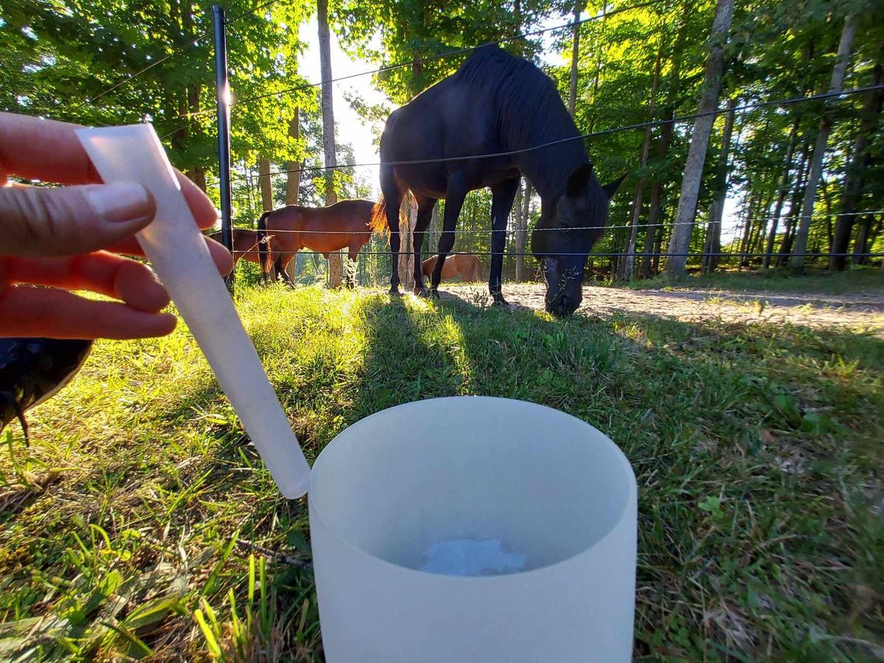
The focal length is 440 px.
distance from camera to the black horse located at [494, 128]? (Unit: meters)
2.927 m.

